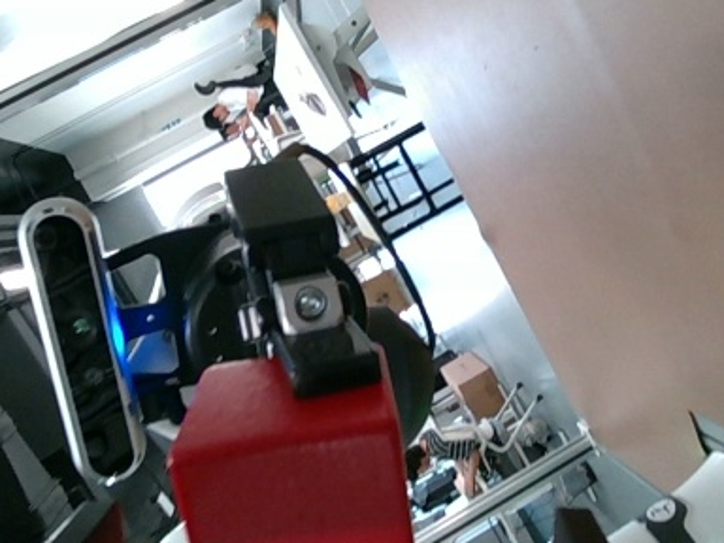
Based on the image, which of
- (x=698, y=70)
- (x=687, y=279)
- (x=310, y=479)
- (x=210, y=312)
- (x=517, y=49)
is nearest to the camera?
(x=310, y=479)

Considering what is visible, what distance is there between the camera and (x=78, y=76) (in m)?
1.55

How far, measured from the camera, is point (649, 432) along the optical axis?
1201mm

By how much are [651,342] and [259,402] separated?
34.06 inches

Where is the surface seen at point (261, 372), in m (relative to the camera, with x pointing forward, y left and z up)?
(0.256, 0.035, -0.035)

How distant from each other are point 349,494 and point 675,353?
2.679ft

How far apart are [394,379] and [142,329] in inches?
4.66

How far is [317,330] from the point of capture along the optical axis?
248 millimetres

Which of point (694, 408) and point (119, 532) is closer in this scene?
point (119, 532)

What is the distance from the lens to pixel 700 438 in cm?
100.5

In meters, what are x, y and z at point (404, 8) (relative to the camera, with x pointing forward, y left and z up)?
(1.257, -0.074, 0.457)

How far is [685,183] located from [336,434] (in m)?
0.59

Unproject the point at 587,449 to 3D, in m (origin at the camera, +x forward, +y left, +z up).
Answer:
(1.591, -0.496, -0.392)

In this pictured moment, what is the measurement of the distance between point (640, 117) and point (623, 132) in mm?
46

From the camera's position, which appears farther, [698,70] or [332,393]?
[698,70]

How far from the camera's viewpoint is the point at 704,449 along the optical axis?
39.80 inches

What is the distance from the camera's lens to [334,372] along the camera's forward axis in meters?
0.23

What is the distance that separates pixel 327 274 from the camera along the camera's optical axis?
268 mm

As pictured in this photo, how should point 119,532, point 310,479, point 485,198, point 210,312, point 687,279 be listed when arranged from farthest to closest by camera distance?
point 485,198, point 687,279, point 210,312, point 310,479, point 119,532

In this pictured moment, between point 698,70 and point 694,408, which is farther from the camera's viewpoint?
point 694,408

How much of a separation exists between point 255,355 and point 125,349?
0.196ft

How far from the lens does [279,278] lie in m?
0.27

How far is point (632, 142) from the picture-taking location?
2.461 ft
